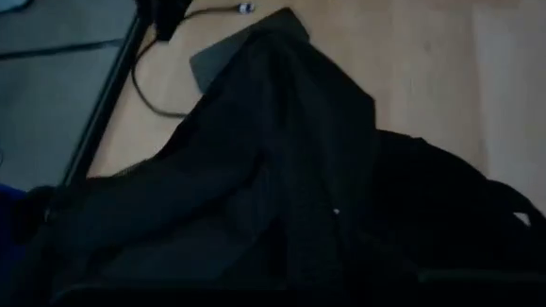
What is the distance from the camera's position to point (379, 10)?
0.400 m

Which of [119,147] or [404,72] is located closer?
[404,72]

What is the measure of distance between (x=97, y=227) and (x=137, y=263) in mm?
54

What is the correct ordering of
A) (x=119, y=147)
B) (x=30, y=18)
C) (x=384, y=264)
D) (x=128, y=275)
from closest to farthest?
(x=384, y=264) < (x=128, y=275) < (x=119, y=147) < (x=30, y=18)

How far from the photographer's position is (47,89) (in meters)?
2.176

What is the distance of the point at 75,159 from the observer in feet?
1.366

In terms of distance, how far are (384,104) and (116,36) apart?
2418 mm

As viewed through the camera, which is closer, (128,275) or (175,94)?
(128,275)

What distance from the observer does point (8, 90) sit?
2319 millimetres

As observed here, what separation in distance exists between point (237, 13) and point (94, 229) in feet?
1.195

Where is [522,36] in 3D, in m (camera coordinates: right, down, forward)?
(0.267, -0.125, 0.330)

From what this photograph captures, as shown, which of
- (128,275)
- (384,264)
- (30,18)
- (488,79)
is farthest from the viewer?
(30,18)

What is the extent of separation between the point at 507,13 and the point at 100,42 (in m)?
2.550

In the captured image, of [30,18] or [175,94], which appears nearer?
[175,94]

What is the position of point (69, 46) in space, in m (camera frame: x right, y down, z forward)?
(-1.582, -0.827, 2.347)

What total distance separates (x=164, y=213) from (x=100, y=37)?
2.518 meters

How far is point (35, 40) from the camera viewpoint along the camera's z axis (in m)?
2.534

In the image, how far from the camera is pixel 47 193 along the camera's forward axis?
0.307 m

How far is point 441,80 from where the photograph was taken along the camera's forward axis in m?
0.334

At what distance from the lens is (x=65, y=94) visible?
6.840 feet

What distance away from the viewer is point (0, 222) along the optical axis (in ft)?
3.473

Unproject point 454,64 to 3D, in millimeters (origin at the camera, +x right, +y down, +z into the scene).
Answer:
(199, -97, 338)

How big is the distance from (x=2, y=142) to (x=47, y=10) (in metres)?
1.358
